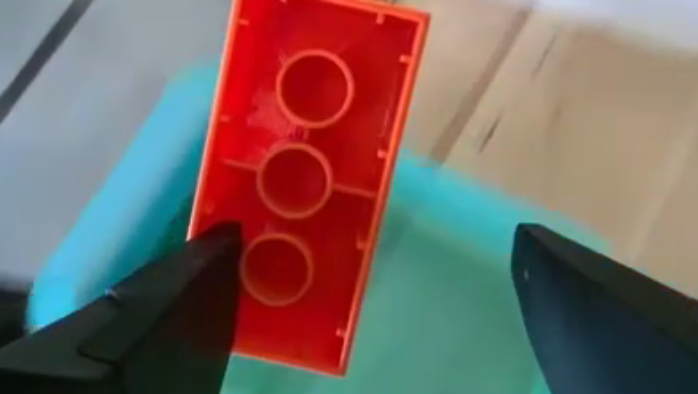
(1) Do you know how far the fingertips are from the red block?
Solution: The fingertips are 22 millimeters from the red block.
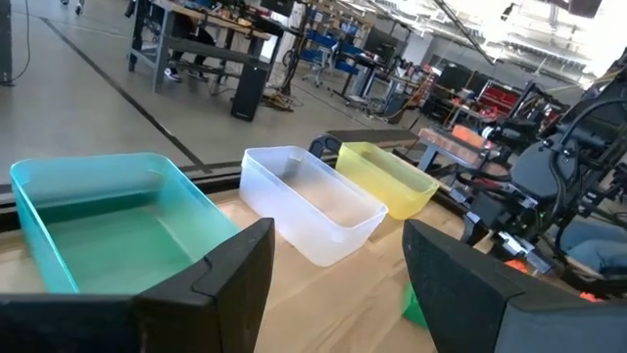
(2) Do you know how far the fingertips are from the teal bin near [108, 216]?
Solution: The fingertips are 307 millimeters from the teal bin near [108, 216].
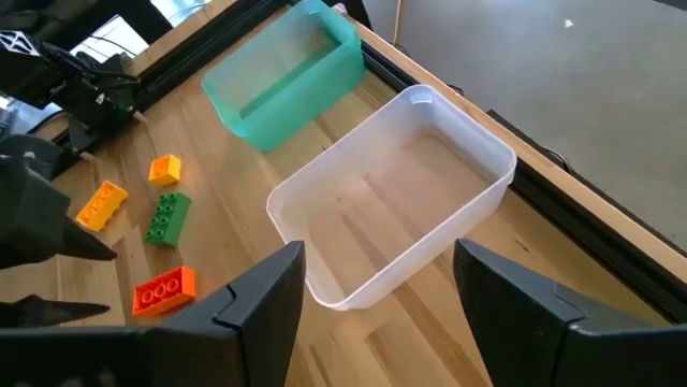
(3) Do you know how far the fingertips are from the teal bin near [284, 71]?
Solution: The fingertips are 447 millimeters from the teal bin near [284, 71].
